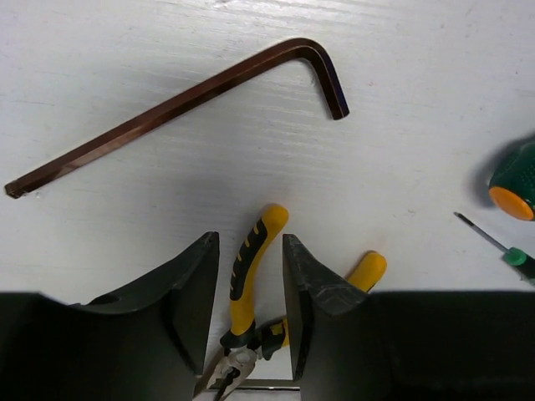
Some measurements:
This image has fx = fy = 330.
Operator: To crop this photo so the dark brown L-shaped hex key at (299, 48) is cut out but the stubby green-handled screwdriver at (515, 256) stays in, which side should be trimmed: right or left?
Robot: Left
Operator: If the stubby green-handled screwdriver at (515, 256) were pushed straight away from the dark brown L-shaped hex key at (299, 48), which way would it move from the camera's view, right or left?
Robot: Right
